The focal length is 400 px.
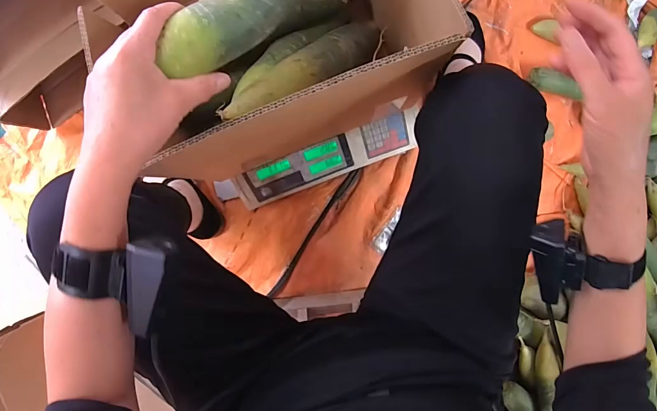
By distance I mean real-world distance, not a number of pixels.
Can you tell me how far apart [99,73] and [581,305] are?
0.42 meters

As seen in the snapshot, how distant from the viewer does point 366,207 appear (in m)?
0.73

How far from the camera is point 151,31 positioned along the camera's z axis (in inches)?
9.34

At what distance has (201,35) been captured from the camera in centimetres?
25.1

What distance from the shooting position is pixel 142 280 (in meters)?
0.23

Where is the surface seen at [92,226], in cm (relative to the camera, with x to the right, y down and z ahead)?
(-15.3, 1.1, 22.6)

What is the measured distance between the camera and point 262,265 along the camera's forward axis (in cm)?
71.6

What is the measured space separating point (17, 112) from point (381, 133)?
25.89 inches

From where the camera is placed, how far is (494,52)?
2.359 ft

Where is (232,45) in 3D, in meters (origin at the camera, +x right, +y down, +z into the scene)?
(-0.067, -0.119, 0.269)

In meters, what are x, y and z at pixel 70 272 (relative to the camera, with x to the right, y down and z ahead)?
(-0.171, 0.042, 0.221)

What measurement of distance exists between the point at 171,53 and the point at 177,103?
0.04m

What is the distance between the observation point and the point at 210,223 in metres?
0.70

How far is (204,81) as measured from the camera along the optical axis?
27.3 cm

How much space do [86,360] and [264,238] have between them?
484mm

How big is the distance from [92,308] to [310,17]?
0.44m

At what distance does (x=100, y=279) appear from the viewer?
0.23 meters
